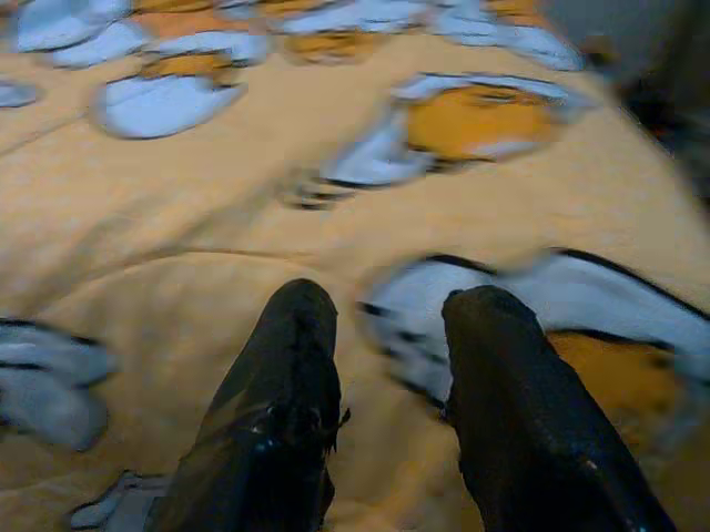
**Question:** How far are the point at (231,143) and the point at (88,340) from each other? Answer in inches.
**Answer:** It comes to 7.1 in.

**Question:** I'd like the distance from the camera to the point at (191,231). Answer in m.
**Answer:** 0.304 m or so.

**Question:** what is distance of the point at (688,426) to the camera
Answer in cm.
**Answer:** 33.3 cm from the camera.

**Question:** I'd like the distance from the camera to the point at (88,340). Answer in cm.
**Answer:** Close to 30.9 cm.

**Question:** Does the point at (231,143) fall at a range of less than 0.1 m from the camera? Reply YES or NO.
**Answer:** NO

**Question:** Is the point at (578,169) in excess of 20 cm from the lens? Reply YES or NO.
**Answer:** YES

